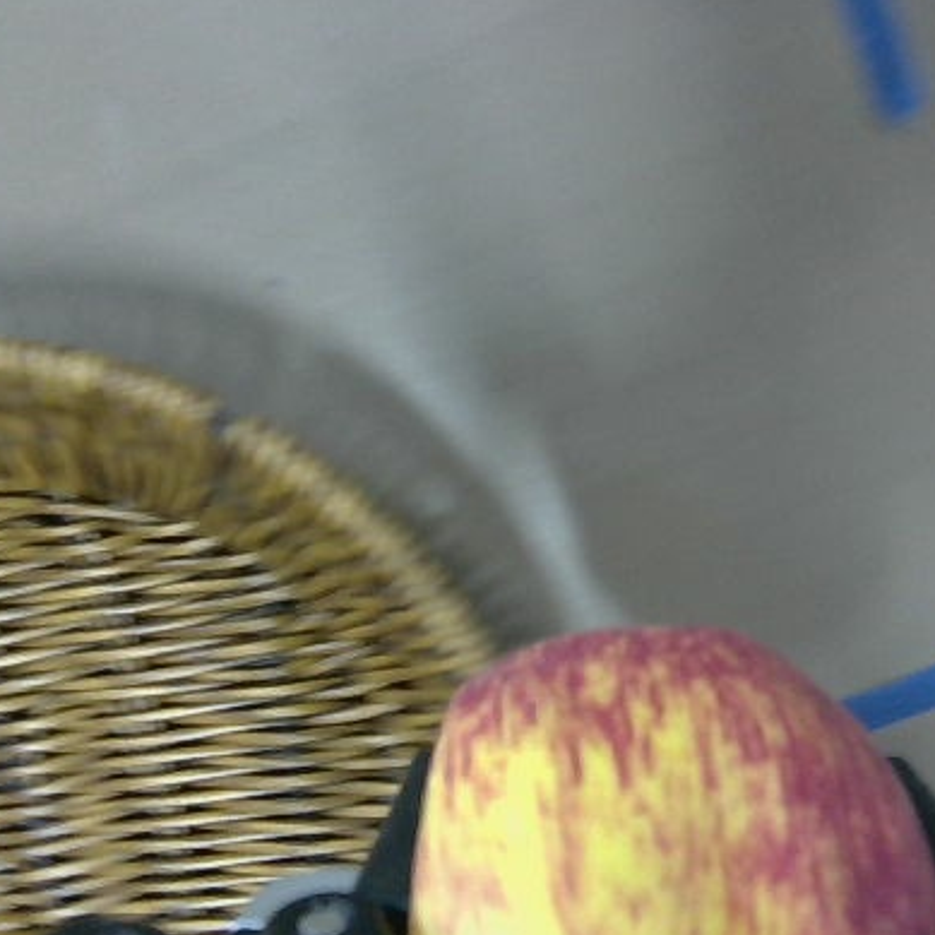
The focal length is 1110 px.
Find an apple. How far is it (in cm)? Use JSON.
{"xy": [666, 835], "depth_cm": 10.0}
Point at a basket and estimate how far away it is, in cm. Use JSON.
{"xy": [116, 664], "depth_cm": 24.8}
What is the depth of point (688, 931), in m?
0.095
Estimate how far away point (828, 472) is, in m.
0.247
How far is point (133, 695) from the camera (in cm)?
24.9
